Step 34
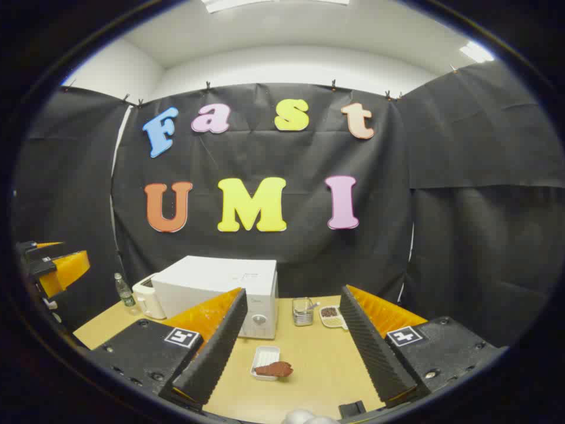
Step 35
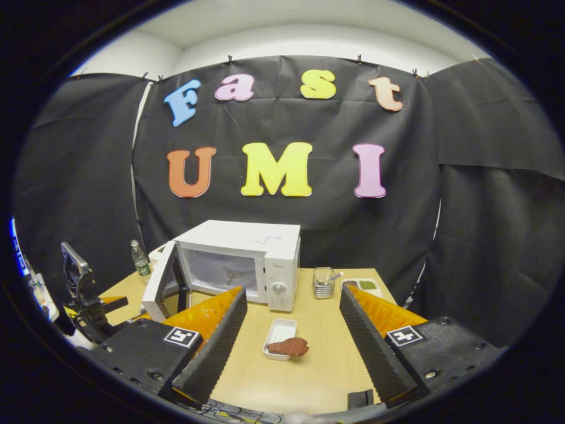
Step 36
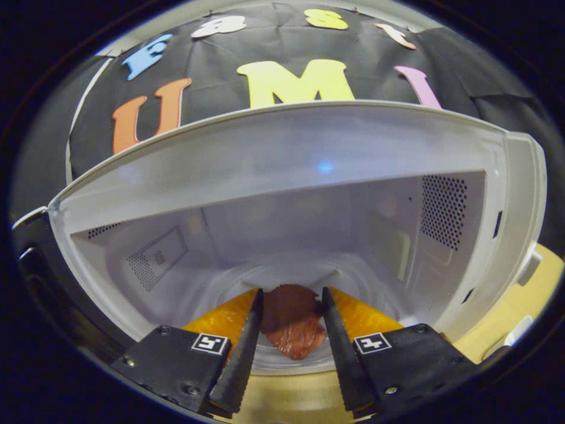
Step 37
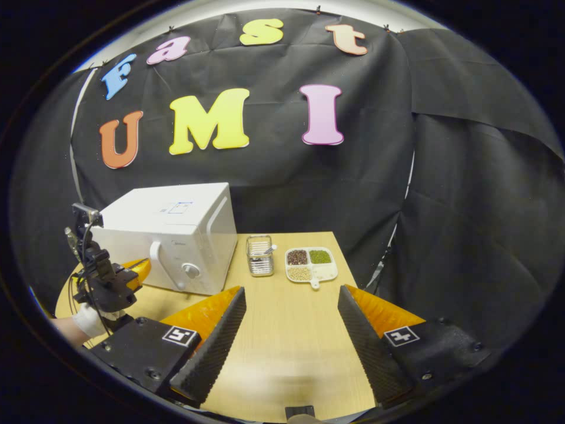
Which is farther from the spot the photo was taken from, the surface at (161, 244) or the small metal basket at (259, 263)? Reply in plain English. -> the small metal basket at (259, 263)
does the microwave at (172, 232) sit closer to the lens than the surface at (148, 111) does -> yes
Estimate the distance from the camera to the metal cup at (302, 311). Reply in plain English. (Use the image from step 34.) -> 0.638 m, roughly.
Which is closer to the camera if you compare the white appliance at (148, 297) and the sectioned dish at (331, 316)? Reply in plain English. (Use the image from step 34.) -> The white appliance, I think.
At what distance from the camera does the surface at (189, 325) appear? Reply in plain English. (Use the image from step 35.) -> It's 0.079 m away.
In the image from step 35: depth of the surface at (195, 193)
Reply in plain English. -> Its depth is about 0.963 m.
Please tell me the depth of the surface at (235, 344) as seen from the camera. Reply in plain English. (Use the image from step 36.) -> The camera is 0.071 m from the surface at (235, 344).
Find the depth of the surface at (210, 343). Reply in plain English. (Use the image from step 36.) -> Approximately 0.061 m.
